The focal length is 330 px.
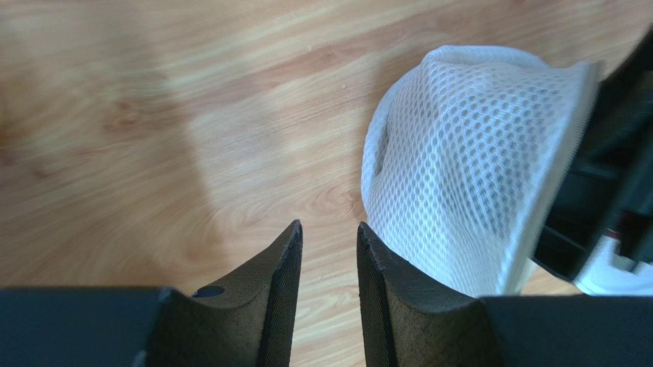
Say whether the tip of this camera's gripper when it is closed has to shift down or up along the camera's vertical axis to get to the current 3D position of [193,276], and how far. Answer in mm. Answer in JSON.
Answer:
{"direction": "down", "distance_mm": 52}

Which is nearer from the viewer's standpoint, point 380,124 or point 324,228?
point 380,124

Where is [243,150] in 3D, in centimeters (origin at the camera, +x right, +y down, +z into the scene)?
(-6.2, -2.6, 23.6)

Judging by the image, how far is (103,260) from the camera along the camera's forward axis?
251 mm

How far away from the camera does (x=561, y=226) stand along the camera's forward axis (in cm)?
16.1

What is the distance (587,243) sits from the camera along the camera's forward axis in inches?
5.94

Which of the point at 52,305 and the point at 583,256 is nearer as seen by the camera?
the point at 52,305

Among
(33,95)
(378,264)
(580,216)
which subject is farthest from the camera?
(33,95)

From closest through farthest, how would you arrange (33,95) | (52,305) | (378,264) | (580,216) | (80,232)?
(52,305), (378,264), (580,216), (33,95), (80,232)

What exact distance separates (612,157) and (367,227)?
102 mm

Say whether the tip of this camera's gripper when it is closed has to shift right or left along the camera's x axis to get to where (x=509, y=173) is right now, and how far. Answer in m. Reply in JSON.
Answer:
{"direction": "right", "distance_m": 0.082}

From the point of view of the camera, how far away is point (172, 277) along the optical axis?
0.855 feet

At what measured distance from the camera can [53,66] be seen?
209mm

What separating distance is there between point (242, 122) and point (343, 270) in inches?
5.58

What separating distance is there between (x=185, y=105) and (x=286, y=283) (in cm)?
17.8

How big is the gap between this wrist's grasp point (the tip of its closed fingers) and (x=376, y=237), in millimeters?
31

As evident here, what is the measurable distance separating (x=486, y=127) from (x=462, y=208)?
0.041m

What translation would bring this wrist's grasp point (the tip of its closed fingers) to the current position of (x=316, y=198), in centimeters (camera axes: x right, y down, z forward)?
(-1.0, -1.0, 10.2)

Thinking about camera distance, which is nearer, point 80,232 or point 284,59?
point 284,59

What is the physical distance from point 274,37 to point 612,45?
0.242m

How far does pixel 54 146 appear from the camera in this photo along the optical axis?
0.224 metres

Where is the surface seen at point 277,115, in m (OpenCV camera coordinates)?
(-0.038, -0.049, 0.231)

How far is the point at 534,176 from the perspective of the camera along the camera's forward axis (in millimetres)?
141

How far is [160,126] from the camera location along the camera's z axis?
0.743 ft

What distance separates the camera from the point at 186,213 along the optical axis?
246 mm

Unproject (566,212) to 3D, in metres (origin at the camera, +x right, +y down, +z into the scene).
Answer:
(0.113, 0.013, 0.158)

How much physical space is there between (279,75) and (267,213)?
0.101 metres
